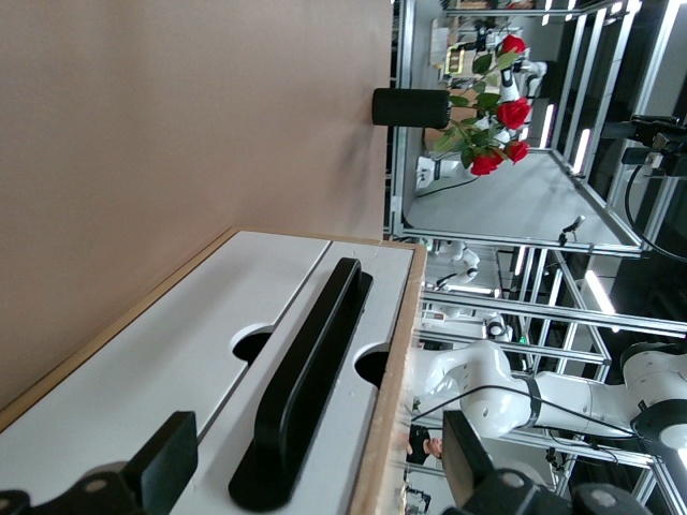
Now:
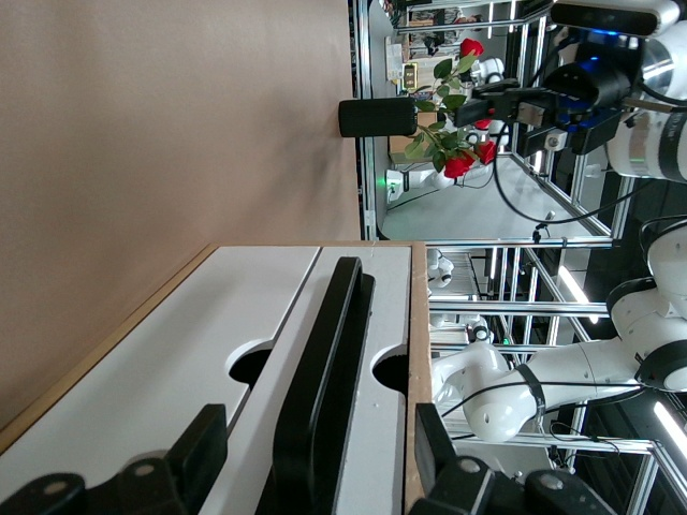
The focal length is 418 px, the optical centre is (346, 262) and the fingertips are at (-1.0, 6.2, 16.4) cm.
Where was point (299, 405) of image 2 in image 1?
[282, 387]
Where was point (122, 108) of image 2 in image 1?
[162, 97]
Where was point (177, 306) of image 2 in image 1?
[195, 285]
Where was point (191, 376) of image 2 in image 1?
[199, 351]
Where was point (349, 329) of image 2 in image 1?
[340, 324]
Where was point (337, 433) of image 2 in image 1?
[313, 414]
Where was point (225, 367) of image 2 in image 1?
[230, 345]
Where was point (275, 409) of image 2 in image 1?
[263, 386]
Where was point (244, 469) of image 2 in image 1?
[233, 434]
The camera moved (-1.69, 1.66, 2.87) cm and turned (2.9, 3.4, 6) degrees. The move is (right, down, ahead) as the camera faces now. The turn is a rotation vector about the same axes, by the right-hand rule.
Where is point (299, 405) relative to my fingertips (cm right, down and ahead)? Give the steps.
In image 1: (282, 387)
Lens distortion: small
With the camera's turn undone = (282, 387) rotated by (-2.9, -3.4, -6) degrees = (270, 419)
Disparity in x = 270 − 299 = -29 px
Pixels from centre = 270 − 346 = -76 px
Depth = (focal length × move right − pixels from centre × move ahead) ÷ disparity = (418 × (-1.69) − (-76) × 2.87) ÷ (-29) = (-706.42 − (-218.12)) ÷ (-29) = -488.3 ÷ (-29) = 16.8 cm
Right of the camera = (x − centre x) × depth ÷ focal length = (299 − 346) × 16.8 ÷ 418 = -1.9 cm
Down from the camera = (y − centre y) × depth ÷ focal length = (405 − 262) × 16.8 ÷ 418 = 5.7 cm
From the fingertips = (right, down, depth) − fingertips = (-1.9, 5.7, 16.8) − (-1.0, 6.2, 16.4) = (-0.9, -0.5, 0.4) cm
Would closing now pinch that exact spot? yes
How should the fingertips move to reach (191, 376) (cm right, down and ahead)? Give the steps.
In image 1: (199, 351)
Lens distortion: small, but the parallax is too slight for a reliable depth
Estimated depth ≈ 23.5 cm
Right of the camera = (x − centre x) × depth ÷ focal length = (191 − 346) × 23.5 ÷ 418 = -8.7 cm
Down from the camera = (y − centre y) × depth ÷ focal length = (376 − 262) × 23.5 ÷ 418 = 6.4 cm
From the fingertips = (right, down, depth) − fingertips = (-8.7, 6.4, 23.5) − (-1.0, 6.2, 16.4) = (-7.7, 0.2, 7.1) cm
Would closing now pinch that exact spot? no
